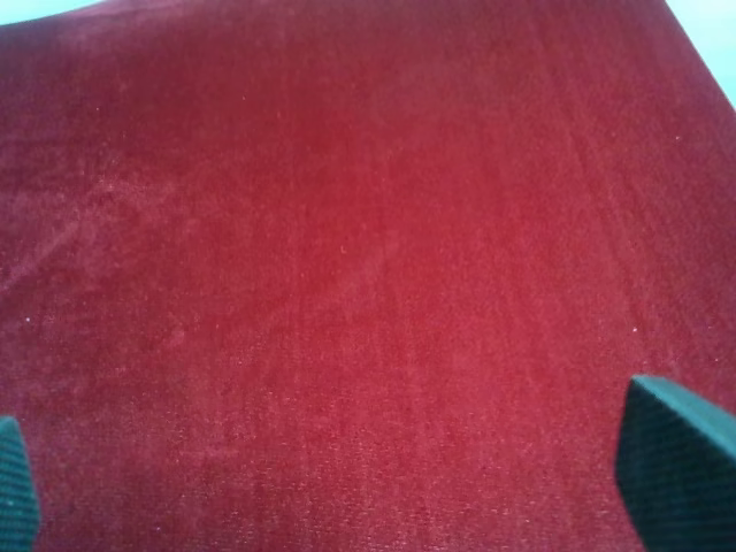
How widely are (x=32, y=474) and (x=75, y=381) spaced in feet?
0.18

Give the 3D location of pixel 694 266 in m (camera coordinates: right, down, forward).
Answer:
(0.186, -0.014, 0.415)

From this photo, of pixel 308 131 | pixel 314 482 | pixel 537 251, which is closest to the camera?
pixel 314 482

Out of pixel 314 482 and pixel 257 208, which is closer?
pixel 314 482

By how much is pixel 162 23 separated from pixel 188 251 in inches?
9.18

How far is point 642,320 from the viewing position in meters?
0.40

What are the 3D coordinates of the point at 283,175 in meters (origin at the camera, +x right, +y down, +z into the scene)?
(-0.061, -0.078, 0.475)

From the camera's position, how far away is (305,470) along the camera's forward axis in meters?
0.36

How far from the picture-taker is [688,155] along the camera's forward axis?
18.12 inches

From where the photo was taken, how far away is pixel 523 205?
1.469ft

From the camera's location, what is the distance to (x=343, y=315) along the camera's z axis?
41.4 centimetres

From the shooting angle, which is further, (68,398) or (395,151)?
(395,151)

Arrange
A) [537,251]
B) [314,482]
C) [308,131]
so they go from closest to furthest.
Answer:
1. [314,482]
2. [537,251]
3. [308,131]

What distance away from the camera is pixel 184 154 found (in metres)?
0.49

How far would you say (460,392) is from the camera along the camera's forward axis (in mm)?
382

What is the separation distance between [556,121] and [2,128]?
15.63 inches

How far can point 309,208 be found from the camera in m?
0.46

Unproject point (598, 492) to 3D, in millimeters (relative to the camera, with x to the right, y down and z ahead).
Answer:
(110, 99, 349)

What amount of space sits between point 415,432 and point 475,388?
0.04m

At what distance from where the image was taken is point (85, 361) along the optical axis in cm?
40.9

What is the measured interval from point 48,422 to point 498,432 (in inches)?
9.61

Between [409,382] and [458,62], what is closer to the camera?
[409,382]

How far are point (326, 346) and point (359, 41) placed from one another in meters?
0.26
